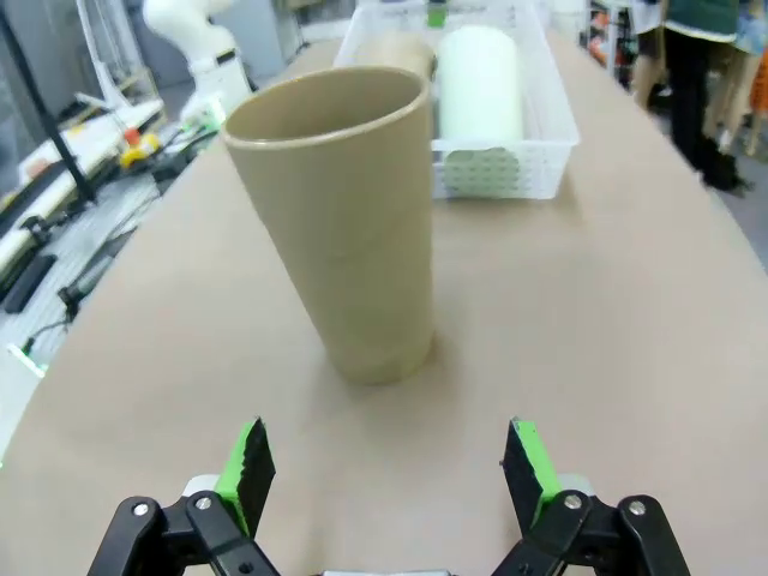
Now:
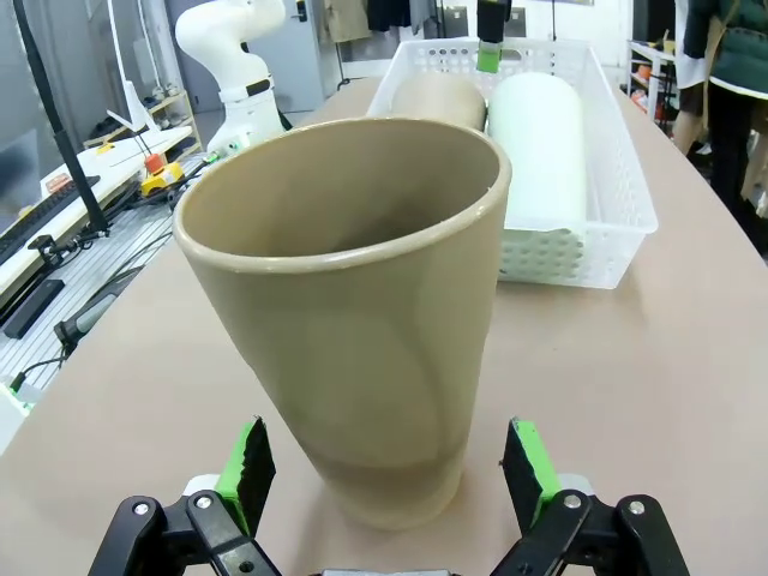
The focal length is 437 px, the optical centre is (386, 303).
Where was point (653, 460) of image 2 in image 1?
[589, 322]
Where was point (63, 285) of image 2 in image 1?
[55, 258]
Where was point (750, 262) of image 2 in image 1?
[681, 175]
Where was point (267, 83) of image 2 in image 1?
[233, 52]
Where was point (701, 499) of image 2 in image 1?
[634, 352]
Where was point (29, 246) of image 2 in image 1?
[19, 227]
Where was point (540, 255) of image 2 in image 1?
[484, 170]
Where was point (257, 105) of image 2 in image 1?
[226, 73]
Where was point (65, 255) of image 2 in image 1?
[55, 230]
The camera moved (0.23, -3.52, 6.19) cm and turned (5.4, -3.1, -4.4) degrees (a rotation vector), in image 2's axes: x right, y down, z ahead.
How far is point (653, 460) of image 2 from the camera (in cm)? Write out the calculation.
Same point in image 1: (589, 322)
Lens distortion: too large to triangulate
Depth by eye ≈ 18.9 cm
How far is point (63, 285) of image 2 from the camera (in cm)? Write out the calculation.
Same point in image 1: (55, 258)
Lens distortion: too large to triangulate
Depth by eye ≈ 66.1 cm
